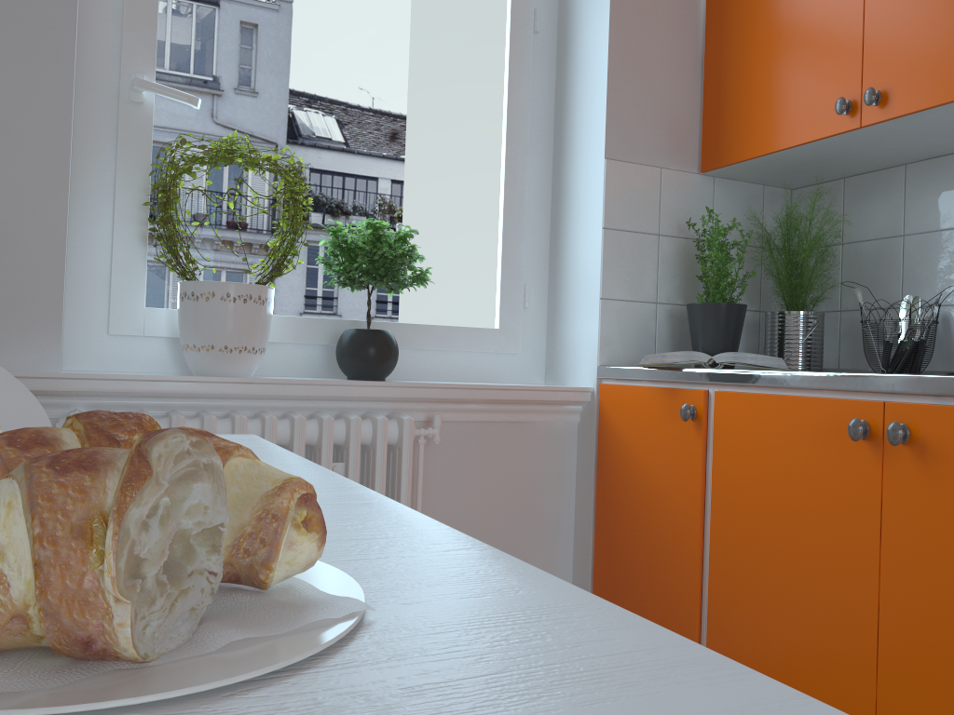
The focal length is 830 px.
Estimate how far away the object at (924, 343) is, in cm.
195.4
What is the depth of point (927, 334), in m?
1.977
